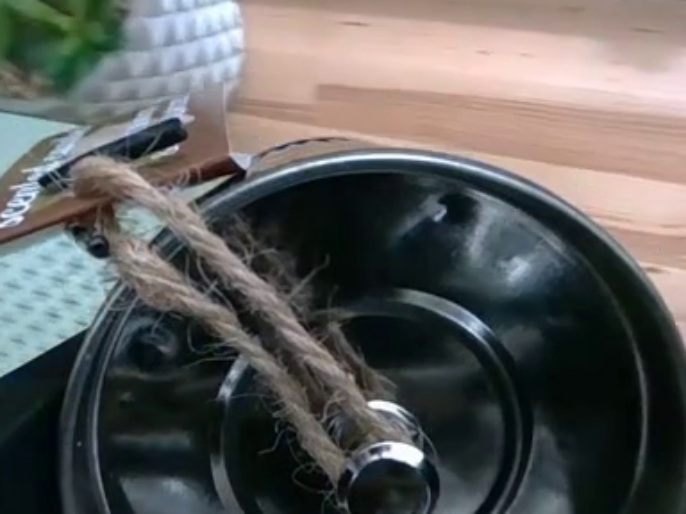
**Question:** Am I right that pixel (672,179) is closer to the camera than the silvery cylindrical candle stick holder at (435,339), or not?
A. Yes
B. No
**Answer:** B

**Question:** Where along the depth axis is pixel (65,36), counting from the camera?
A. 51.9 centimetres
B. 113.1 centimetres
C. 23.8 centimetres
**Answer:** C

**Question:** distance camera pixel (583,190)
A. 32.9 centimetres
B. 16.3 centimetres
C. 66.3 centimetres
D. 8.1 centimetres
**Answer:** A

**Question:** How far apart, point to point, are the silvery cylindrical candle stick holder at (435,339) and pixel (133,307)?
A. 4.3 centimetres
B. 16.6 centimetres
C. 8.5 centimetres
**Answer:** A

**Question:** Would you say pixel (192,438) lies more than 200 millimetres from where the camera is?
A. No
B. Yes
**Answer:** A

